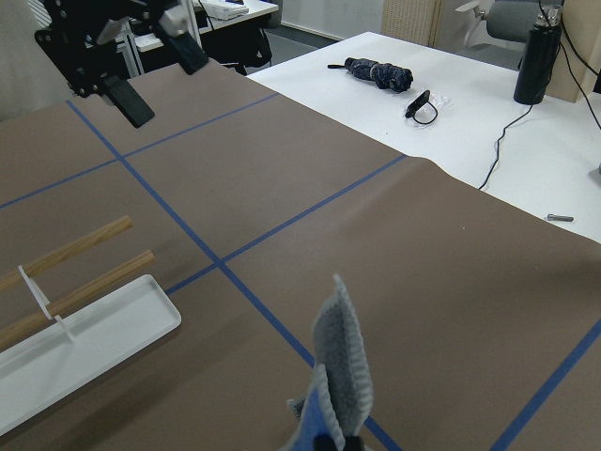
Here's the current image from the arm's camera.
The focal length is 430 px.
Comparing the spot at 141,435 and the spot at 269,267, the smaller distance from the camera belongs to the spot at 141,435.
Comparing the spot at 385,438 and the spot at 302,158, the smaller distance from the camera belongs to the spot at 385,438.
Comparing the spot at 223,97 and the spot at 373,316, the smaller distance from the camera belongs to the spot at 373,316.
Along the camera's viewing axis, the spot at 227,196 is 75.2 centimetres out.
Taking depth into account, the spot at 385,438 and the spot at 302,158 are 52.6 centimetres apart.
